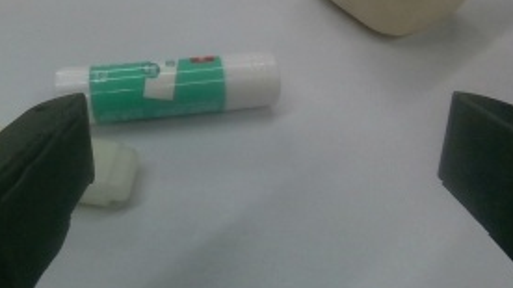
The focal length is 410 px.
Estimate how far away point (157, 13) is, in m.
0.243
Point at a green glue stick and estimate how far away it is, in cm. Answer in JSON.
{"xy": [201, 84], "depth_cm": 17.5}
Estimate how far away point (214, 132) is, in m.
0.185
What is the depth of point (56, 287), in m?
0.136
